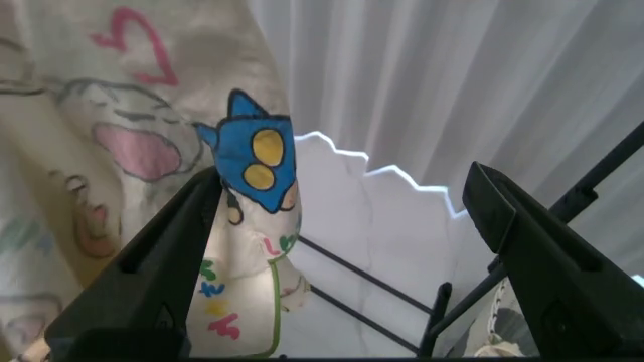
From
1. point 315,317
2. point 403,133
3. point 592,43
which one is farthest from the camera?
point 403,133

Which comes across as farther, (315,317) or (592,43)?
(315,317)

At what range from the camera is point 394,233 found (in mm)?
1282

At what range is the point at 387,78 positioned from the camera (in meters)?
1.204

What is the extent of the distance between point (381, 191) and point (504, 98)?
0.588 metres

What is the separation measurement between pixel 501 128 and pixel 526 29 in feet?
1.044

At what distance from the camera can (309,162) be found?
1.494 meters

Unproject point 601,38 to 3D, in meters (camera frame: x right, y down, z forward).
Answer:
(0.709, -0.353, 0.805)

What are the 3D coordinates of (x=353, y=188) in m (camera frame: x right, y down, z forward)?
(0.156, 0.036, 1.412)

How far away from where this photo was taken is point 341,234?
4.143 ft

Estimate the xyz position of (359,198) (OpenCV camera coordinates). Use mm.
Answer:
(178, 77, 1382)

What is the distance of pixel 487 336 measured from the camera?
0.617m

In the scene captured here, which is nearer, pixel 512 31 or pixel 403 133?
pixel 512 31

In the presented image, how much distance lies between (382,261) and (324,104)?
71.9cm

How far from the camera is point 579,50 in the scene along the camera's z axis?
843 millimetres

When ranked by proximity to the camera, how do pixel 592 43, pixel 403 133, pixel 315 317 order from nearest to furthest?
pixel 592 43, pixel 315 317, pixel 403 133

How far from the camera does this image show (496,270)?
27.17 inches

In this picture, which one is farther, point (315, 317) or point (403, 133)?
point (403, 133)

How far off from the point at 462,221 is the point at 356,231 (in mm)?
446

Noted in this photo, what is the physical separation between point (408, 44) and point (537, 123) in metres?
0.480

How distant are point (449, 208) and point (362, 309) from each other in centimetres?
58.7

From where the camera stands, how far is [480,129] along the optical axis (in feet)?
3.713

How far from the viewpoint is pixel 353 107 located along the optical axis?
4.495 ft
